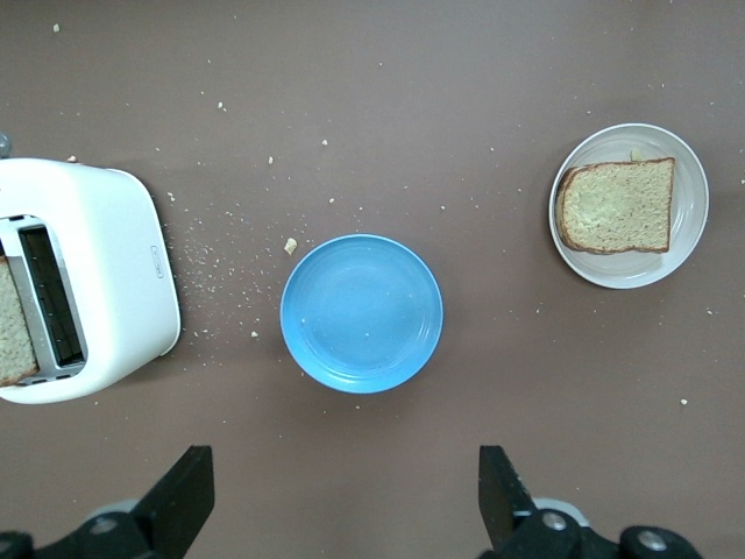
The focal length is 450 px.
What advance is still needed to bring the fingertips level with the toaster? 10.0 inches
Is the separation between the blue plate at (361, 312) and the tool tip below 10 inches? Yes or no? no
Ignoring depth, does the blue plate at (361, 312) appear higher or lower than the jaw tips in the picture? higher
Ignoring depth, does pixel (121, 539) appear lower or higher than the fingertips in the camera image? lower
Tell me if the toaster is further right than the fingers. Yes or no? no
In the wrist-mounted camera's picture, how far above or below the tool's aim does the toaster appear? 2.2 inches up
